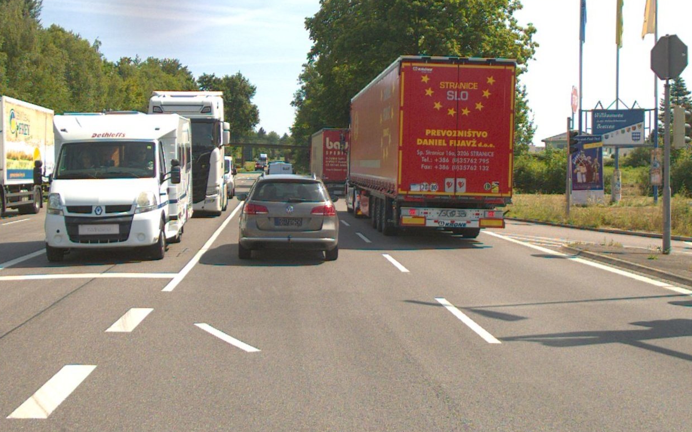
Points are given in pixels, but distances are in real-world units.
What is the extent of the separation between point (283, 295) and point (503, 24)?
162 ft

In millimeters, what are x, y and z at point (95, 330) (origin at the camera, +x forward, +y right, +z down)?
(8793, -2457, 1071)

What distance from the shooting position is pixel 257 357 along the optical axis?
7647mm

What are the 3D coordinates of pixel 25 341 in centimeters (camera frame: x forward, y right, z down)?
(818, -293, 109)

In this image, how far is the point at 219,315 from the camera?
9883 mm

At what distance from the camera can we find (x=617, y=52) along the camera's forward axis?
43.7m

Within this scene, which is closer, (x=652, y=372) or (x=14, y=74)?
(x=652, y=372)

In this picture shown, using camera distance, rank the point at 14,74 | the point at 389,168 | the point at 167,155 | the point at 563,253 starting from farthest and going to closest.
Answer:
1. the point at 14,74
2. the point at 389,168
3. the point at 563,253
4. the point at 167,155

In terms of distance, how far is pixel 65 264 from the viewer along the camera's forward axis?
15336 mm

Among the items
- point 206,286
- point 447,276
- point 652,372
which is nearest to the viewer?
point 652,372

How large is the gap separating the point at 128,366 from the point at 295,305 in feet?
12.0

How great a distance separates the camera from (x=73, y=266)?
49.4ft

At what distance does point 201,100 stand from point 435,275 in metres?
16.3

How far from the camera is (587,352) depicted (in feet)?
26.6

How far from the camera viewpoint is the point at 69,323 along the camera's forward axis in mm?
9066

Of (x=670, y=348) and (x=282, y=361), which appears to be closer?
(x=282, y=361)

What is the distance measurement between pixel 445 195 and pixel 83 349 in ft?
40.9

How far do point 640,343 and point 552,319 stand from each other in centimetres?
148

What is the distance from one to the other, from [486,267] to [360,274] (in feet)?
9.07

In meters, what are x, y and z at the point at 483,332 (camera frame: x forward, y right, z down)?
(9.11, 1.37, 1.10)

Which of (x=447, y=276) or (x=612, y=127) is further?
(x=612, y=127)

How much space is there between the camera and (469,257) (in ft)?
57.4

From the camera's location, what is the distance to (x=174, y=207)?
16.9m
